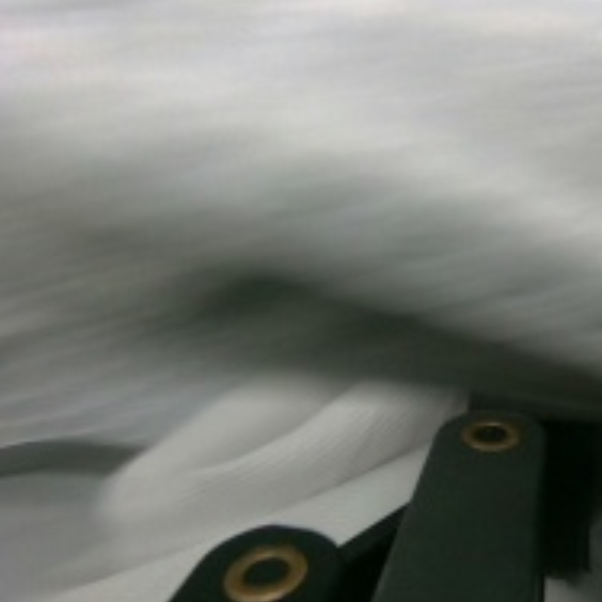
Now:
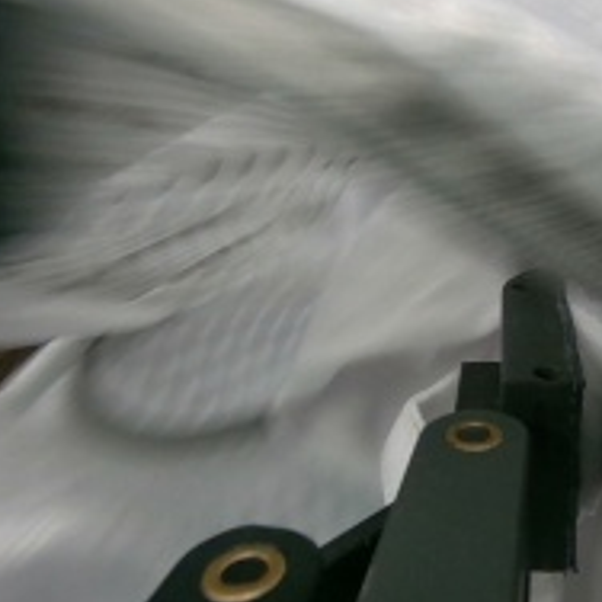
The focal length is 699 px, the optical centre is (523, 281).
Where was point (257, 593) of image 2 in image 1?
on the gripper
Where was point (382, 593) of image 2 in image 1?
on the gripper
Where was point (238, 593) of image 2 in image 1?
on the gripper
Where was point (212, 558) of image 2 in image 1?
on the gripper
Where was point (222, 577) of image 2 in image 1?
on the gripper
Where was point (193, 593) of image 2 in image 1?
on the gripper
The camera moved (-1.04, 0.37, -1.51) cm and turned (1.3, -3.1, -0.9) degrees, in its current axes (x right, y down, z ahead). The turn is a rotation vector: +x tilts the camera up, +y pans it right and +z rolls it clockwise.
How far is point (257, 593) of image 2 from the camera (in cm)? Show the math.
Match in image 1: it moves with the camera, so can't triangulate
Depth ~ 5.9 cm
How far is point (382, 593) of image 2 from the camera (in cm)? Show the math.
Match in image 1: it moves with the camera, so can't triangulate
Depth ~ 5.5 cm
